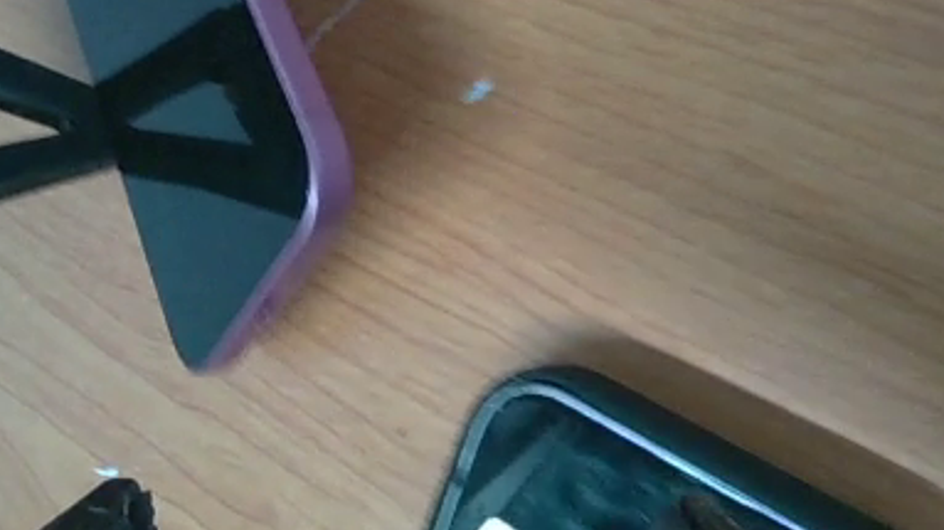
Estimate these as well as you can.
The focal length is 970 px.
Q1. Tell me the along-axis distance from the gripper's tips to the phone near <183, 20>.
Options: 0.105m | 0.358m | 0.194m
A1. 0.105m

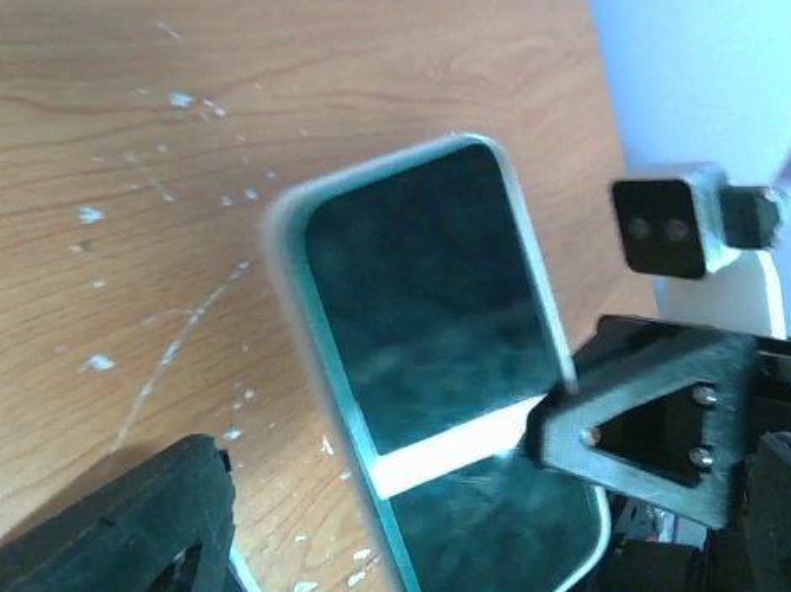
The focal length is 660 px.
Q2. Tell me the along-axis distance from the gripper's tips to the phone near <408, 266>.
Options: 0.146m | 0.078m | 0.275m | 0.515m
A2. 0.078m

